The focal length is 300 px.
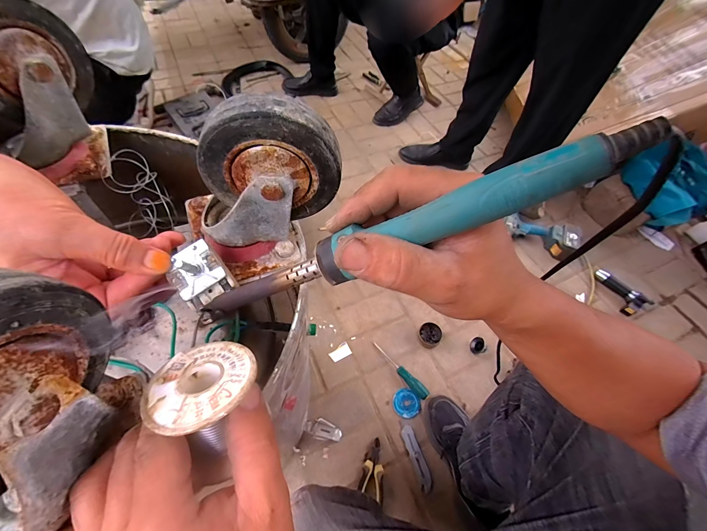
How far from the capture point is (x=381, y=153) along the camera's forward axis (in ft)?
4.159

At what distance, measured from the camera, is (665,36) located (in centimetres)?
102.4

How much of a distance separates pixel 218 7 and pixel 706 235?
8.906 ft

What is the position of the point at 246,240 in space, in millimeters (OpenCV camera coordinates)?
(-89, -20, 251)

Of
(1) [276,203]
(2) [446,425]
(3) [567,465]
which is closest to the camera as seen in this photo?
(1) [276,203]

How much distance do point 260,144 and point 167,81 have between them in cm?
172.6

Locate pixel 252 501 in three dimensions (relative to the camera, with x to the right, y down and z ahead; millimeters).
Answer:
(-47, 109, 141)

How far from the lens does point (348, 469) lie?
68.5 cm

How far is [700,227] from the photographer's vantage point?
1.046 metres

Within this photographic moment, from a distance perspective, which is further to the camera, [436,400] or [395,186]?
[436,400]

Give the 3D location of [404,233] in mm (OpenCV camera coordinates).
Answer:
(24, -15, 142)

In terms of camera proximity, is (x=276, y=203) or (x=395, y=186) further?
(x=276, y=203)

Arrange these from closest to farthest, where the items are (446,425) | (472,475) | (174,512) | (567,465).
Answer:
(174,512) < (567,465) < (472,475) < (446,425)

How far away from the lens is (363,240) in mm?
134

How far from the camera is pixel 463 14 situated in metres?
1.902

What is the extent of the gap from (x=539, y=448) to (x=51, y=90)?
61.9 cm

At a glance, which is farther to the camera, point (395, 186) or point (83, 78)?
point (83, 78)

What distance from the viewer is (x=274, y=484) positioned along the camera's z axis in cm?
14.7

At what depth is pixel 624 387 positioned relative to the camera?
22.8cm

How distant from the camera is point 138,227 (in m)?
0.351

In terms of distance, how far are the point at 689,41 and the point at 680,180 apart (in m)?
0.449

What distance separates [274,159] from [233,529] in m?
0.196

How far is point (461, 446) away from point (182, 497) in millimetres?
594
